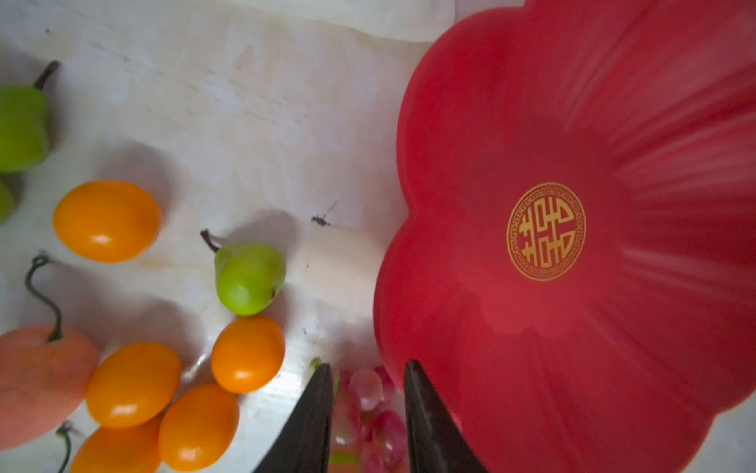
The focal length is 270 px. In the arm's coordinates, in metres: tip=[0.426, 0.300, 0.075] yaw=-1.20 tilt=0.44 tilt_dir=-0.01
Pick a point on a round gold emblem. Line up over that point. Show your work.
Round gold emblem: at (546, 231)
Where the gripper would land: (347, 311)
Gap right in the picture ≈ 0.130 m
Gap up in the picture ≈ 0.042 m
Picture right, in the arm's axes = (cos(yaw), sin(yaw)) = (cos(-1.20), sin(-1.20)) = (0.362, -0.932)
Picture up, in the arm's axes = (-sin(yaw), cos(yaw)) = (0.932, 0.362)
Move = gap right × picture right + gap up × picture up = 0.130 × (0.362, -0.932) + 0.042 × (0.932, 0.362) = (0.086, -0.106) m
Goal = tip + move = (0.426, 0.300) + (0.086, -0.106) = (0.512, 0.194) m
Distance to move = √(0.086² + (-0.106)²) = 0.136 m
Lined up already (within 0.02 m)? 0.136 ≥ 0.02, so no
